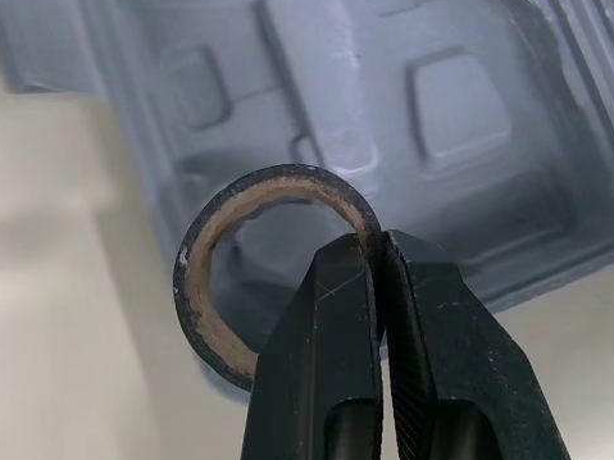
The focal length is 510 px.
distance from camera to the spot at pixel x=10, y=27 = 11 cm
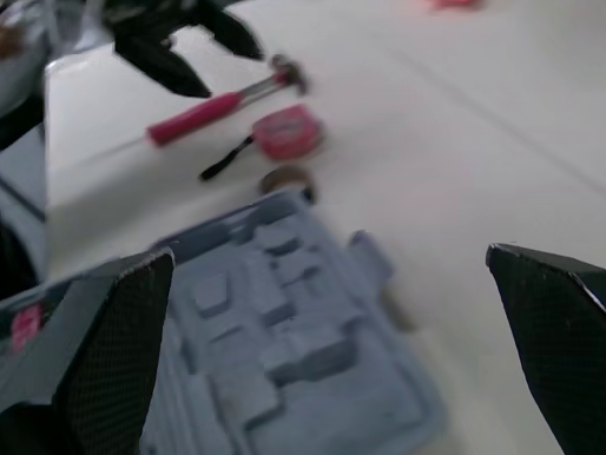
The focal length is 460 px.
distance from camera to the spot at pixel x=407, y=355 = 25 cm
